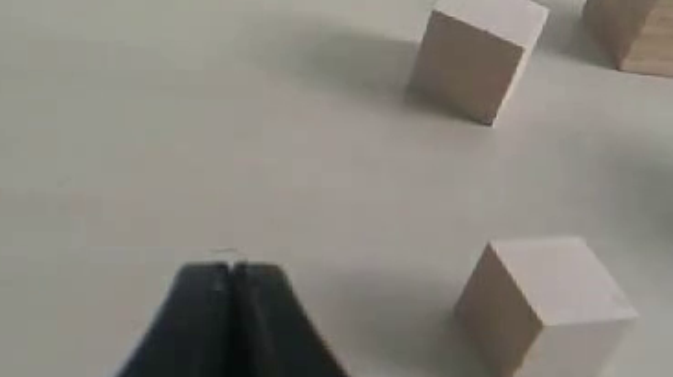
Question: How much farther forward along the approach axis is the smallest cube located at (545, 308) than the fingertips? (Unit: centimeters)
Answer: 16.4 cm

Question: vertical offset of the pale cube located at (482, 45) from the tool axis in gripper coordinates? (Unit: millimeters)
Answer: 62 mm down

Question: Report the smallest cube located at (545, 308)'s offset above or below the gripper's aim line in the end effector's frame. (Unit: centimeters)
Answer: 10.7 cm down

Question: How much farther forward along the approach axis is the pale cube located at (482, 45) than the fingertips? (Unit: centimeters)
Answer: 31.6 cm

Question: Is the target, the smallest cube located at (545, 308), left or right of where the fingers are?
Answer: Right

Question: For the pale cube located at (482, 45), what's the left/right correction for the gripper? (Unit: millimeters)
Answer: 120 mm right

